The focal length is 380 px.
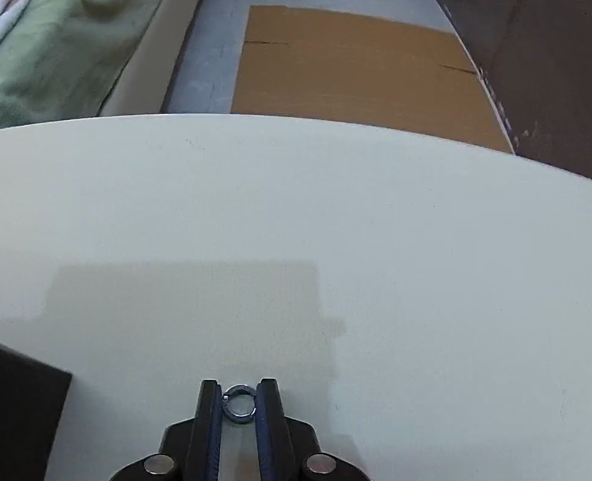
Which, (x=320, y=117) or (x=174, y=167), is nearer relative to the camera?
(x=174, y=167)

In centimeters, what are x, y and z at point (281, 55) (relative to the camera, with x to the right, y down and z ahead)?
(-2.2, -50.3, 92.9)

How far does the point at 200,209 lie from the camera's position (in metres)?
0.158

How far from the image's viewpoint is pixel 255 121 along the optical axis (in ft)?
0.605

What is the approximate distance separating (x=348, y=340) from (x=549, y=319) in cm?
10.2

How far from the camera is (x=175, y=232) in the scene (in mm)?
152

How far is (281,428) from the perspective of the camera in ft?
0.289

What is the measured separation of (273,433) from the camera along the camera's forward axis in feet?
0.283

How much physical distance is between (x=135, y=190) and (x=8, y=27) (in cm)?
31.4

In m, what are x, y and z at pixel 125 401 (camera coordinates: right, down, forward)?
(-0.062, 0.059, 0.118)

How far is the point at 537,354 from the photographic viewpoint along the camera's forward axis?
5.44 inches

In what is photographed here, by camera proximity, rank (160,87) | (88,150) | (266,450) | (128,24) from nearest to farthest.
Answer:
1. (266,450)
2. (88,150)
3. (128,24)
4. (160,87)

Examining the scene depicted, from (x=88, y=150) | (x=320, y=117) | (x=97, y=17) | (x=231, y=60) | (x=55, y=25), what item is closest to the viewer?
(x=88, y=150)

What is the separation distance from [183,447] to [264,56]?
1005 millimetres

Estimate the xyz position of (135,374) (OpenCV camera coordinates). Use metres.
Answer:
(-0.059, 0.049, 0.124)

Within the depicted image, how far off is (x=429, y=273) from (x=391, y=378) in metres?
0.047

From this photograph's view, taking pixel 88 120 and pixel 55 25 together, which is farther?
pixel 55 25

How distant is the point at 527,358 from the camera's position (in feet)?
0.450

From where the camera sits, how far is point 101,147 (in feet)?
0.565

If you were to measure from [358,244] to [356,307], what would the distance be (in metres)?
0.027

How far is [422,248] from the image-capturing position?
157mm

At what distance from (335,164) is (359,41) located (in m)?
1.004

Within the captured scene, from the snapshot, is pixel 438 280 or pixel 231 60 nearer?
pixel 438 280
